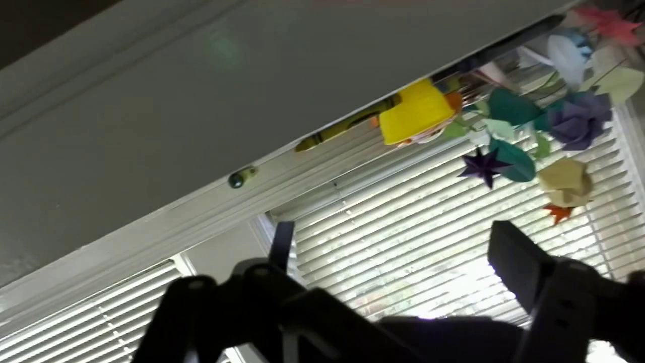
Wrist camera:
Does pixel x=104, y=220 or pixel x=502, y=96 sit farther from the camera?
Pixel x=502, y=96

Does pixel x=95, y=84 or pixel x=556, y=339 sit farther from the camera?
Pixel x=95, y=84

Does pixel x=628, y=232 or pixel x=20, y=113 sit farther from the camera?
Pixel x=628, y=232

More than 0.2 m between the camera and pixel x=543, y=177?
Yes

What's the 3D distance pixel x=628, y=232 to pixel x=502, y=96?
0.472 m

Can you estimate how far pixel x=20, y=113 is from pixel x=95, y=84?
0.038 m

